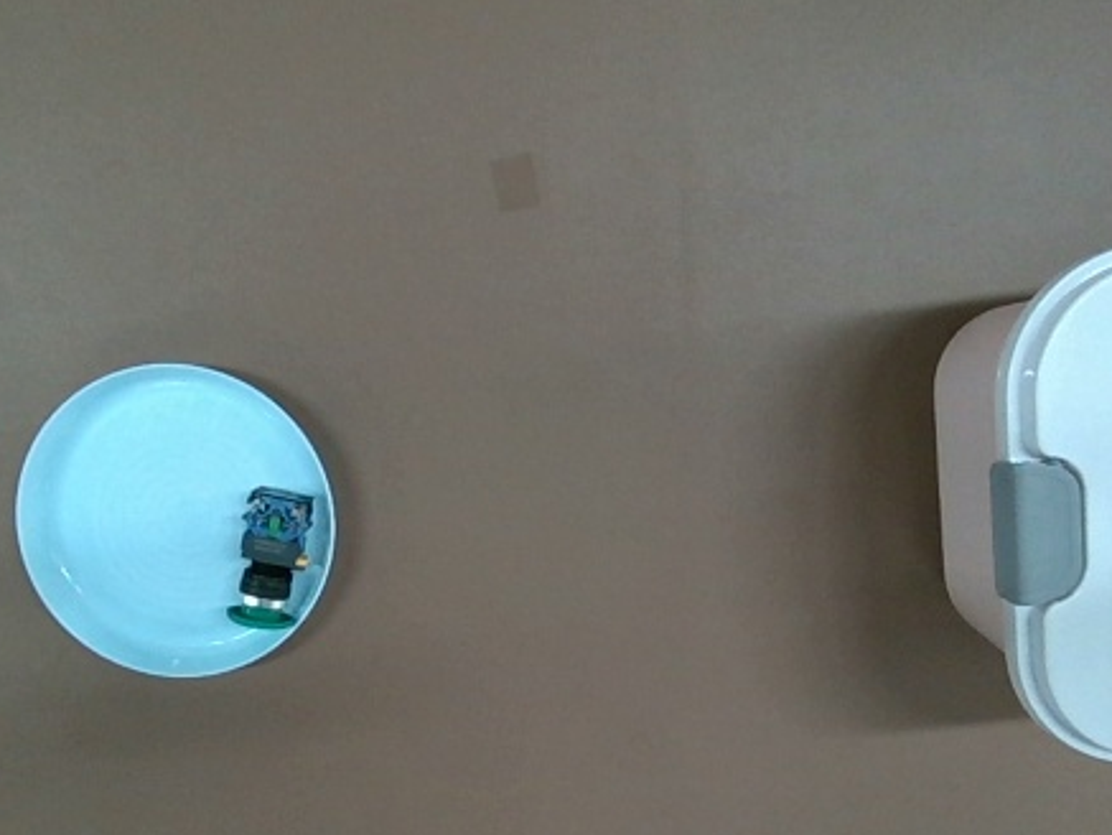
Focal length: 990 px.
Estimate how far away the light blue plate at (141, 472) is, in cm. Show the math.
Actual size ~ 18.3 cm
Edge pixels: (175, 365), (175, 675)
Size in pixels = 675 - 365 = 310 px
Distance from the camera = focal length * actual size / size in pixels = 990 * 18.3 / 310 = 58.4 cm
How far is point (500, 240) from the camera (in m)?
0.562
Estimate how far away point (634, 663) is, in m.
0.599
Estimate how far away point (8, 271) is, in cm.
56.3
